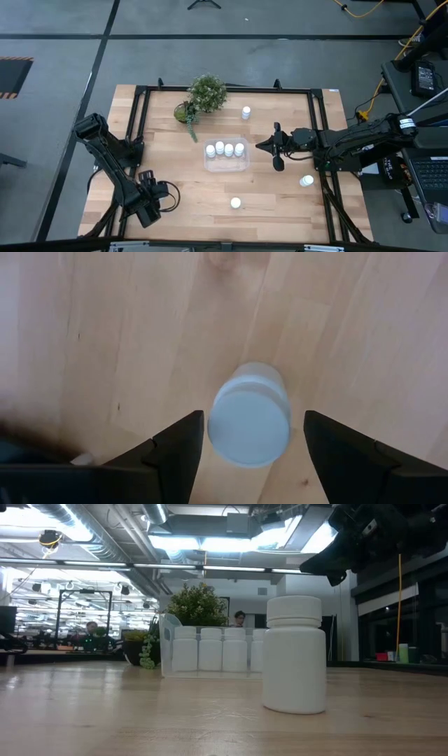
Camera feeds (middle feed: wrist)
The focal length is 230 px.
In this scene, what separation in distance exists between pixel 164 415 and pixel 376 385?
0.157 meters

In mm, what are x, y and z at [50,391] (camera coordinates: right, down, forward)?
(-154, 9, 197)

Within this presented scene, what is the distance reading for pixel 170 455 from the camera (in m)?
0.067

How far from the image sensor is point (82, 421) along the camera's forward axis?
0.198 m

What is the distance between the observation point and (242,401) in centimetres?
10.0

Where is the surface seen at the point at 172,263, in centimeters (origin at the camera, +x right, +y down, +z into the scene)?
(-3.7, -8.2, 15.7)

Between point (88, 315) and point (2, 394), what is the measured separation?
0.120 metres

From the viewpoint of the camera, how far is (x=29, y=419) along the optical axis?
20.7 cm

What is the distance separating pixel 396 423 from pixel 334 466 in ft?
0.375

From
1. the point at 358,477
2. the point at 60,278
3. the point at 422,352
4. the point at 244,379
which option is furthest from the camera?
the point at 60,278

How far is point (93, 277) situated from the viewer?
0.169 m

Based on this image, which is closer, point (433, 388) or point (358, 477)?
point (358, 477)

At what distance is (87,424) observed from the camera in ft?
0.650

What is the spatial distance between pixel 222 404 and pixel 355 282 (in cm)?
11.8

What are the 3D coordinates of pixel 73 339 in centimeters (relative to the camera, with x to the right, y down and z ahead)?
(-12.3, -3.3, 18.2)

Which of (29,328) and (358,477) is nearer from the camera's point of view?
(358,477)

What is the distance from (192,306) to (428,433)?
0.611 feet

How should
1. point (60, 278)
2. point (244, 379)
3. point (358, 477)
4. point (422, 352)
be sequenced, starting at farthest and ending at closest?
point (60, 278), point (422, 352), point (244, 379), point (358, 477)

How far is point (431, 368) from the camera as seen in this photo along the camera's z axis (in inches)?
5.73

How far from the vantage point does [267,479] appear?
0.594 ft

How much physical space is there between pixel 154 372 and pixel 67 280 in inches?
3.81

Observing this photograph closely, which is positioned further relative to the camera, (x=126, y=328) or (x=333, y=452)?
(x=126, y=328)

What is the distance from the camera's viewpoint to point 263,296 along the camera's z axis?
6.00 inches
